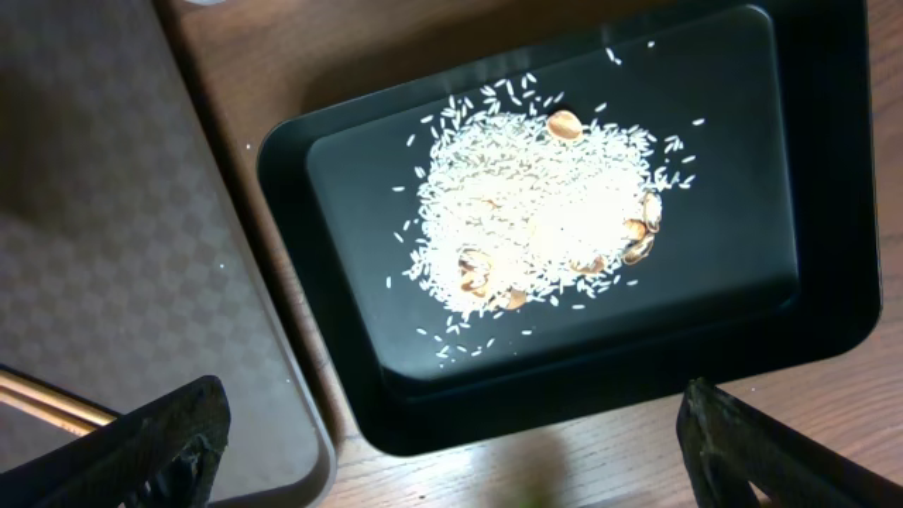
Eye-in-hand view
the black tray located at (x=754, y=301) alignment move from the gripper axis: 175 mm right, then 63 mm down.
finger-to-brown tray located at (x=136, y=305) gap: 256 mm.
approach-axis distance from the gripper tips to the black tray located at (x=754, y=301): 155 mm.
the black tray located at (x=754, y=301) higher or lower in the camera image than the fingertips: Higher.
